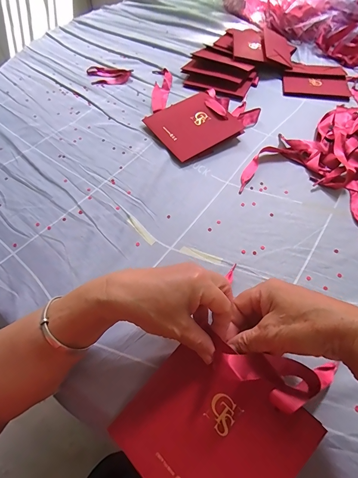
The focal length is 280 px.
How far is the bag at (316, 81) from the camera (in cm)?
62.2
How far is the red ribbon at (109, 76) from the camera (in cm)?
64.1
